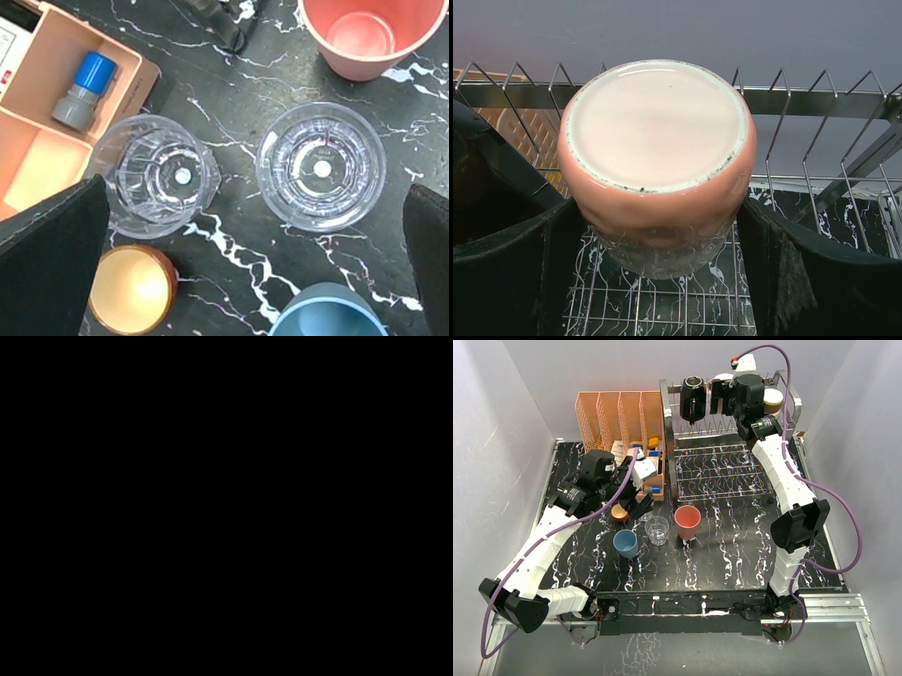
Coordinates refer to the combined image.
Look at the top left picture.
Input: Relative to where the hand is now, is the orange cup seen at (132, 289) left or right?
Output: Left.
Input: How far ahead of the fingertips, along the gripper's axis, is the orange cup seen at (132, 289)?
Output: 0.066 m.
